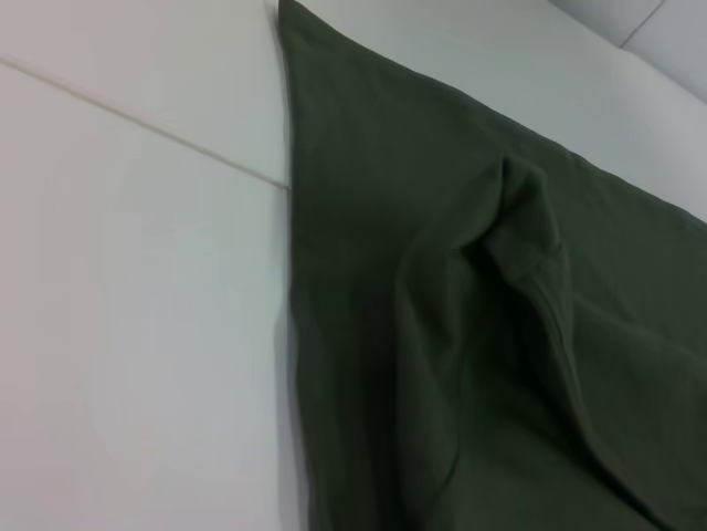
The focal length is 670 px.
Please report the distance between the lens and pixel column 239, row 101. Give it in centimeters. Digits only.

33.6

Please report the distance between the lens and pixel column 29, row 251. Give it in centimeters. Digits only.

21.7

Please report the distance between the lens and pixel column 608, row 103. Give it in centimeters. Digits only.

67.5

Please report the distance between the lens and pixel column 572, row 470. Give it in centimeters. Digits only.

28.9

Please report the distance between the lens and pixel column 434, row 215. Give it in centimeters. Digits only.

36.1

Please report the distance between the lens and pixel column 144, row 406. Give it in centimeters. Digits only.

20.4

